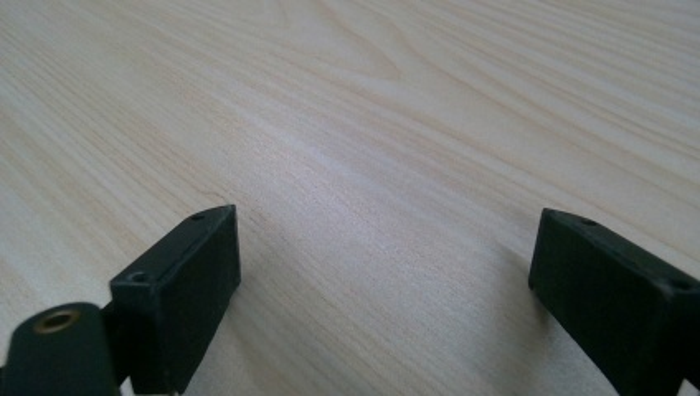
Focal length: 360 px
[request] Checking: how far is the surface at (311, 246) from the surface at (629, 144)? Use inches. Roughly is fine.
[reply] 5 inches
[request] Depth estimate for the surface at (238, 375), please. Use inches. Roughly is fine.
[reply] 4 inches
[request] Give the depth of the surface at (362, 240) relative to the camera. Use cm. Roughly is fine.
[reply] 11 centimeters
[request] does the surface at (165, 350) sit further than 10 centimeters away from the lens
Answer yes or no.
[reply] no
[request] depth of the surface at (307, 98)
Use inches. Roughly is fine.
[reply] 5 inches
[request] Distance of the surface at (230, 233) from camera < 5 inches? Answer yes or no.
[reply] yes
